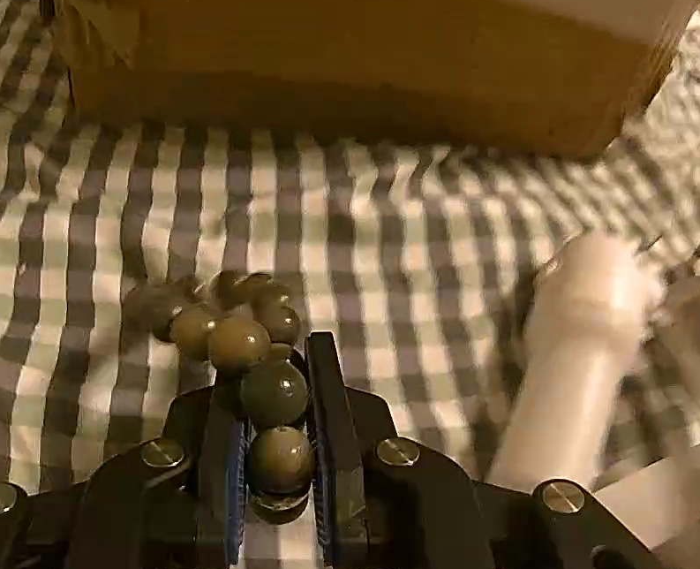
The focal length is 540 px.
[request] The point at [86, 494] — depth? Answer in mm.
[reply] Its depth is about 68 millimeters.
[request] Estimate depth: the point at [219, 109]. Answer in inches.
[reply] It's roughly 7.8 inches from the lens.
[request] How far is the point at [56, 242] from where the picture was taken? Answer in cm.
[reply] Approximately 15.9 centimeters.
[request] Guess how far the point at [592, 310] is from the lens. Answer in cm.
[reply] I'd estimate 16.6 centimeters.
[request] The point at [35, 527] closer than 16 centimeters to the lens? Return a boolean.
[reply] True
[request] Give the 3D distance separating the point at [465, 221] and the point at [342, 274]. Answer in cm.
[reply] ~5.6 centimeters
